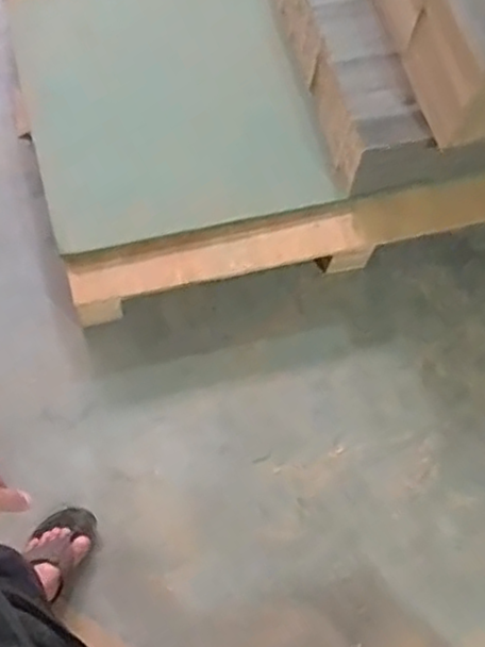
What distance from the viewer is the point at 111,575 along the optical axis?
4.379ft

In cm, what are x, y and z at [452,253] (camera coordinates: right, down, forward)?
(43.9, -14.0, 157.2)

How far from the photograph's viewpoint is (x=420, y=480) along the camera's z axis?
142.7 centimetres

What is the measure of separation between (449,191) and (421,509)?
0.628m

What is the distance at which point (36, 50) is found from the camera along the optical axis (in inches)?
65.82

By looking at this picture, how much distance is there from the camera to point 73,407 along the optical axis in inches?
56.90

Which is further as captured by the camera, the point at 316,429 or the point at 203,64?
the point at 203,64

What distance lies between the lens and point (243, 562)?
136.9cm

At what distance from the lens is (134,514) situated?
4.520 feet

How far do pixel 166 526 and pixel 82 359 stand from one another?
37.7 centimetres

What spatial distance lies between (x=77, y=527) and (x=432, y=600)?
668 mm

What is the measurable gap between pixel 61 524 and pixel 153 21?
1.092 metres

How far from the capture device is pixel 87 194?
1.589 m

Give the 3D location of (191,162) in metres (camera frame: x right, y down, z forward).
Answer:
(-0.109, -0.335, 1.586)

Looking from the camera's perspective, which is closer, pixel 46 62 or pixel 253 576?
pixel 253 576

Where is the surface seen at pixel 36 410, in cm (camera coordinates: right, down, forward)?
(-41.2, 17.6, 144.2)

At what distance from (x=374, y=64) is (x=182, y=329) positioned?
23.95 inches

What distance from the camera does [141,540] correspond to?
1.363m

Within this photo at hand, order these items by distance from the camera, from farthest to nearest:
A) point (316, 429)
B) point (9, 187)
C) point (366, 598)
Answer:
point (9, 187)
point (316, 429)
point (366, 598)

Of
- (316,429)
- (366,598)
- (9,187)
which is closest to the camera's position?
(366,598)

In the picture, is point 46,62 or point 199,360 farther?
point 46,62

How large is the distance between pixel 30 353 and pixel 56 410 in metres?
0.132

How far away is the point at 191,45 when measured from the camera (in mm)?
1654
